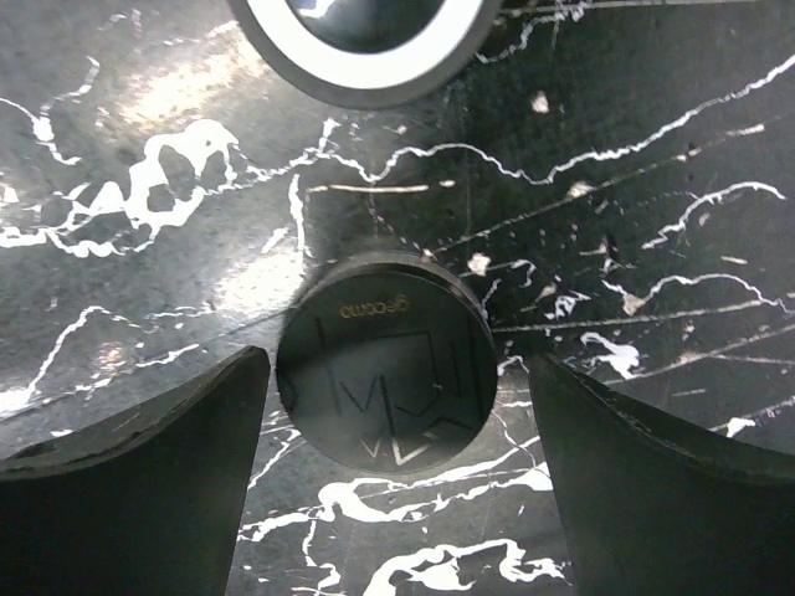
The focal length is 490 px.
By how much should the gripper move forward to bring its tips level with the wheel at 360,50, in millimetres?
15 mm.

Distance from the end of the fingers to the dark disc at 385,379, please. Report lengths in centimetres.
1.6 cm.

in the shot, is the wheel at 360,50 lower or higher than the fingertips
Higher.

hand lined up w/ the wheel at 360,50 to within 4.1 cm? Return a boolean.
False

